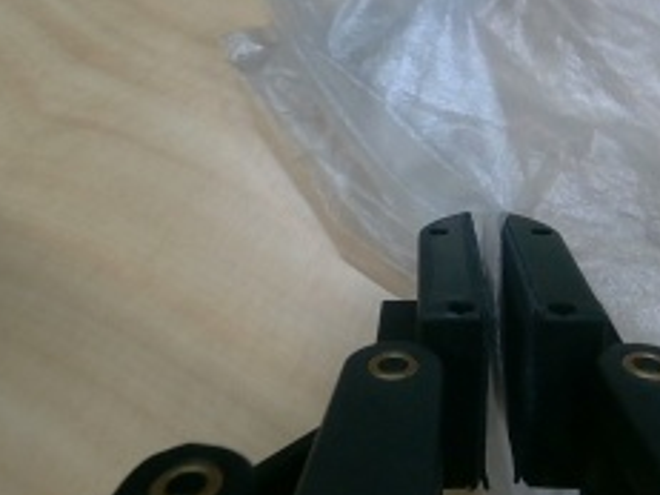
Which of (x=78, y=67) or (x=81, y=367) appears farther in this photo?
(x=78, y=67)

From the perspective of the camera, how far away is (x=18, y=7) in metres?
0.16

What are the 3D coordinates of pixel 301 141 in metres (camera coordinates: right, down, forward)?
(-0.005, -0.020, 0.121)

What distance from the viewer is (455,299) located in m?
0.08

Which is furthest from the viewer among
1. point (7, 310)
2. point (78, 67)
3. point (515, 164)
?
point (78, 67)

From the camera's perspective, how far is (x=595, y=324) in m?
0.07

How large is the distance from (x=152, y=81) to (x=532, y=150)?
8.7cm

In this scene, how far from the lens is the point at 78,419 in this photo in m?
0.12

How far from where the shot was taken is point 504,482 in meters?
0.08

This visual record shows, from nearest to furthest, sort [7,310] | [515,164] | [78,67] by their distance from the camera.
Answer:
1. [515,164]
2. [7,310]
3. [78,67]

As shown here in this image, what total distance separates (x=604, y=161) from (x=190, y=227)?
80 millimetres

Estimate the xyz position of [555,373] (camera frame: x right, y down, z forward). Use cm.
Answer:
(2.7, 1.5, 7.2)

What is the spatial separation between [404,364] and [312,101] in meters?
0.07

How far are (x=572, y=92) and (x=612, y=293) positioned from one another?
4.1cm

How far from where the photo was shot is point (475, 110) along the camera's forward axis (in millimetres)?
114

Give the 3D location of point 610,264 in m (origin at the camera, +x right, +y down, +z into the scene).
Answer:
(0.046, 0.003, 0.097)

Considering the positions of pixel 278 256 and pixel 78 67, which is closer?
pixel 278 256

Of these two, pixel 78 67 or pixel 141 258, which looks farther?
pixel 78 67

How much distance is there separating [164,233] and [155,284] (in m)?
0.01

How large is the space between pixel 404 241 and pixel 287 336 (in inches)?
1.18

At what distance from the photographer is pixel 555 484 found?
76mm

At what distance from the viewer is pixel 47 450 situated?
11.4 centimetres

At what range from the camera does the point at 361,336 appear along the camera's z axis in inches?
4.44
